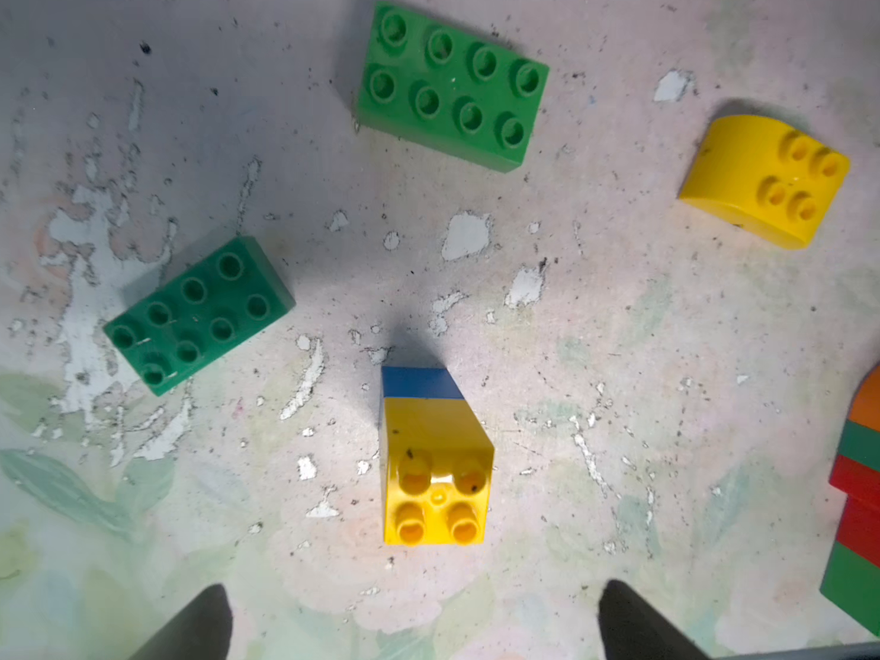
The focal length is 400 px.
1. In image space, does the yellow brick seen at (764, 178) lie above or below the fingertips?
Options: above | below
above
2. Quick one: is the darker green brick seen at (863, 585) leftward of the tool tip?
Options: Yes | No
No
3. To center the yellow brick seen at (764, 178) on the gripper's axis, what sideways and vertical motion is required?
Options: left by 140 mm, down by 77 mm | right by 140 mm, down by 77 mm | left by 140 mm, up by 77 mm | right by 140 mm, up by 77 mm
right by 140 mm, up by 77 mm
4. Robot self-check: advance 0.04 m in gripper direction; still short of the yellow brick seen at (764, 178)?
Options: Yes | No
Yes
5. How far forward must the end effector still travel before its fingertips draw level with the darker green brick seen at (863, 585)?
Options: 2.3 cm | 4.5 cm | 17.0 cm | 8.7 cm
8.7 cm
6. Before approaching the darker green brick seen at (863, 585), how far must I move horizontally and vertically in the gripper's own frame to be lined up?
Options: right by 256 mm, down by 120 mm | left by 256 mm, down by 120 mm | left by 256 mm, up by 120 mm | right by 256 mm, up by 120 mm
right by 256 mm, down by 120 mm
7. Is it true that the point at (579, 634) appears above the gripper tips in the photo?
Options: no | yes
no
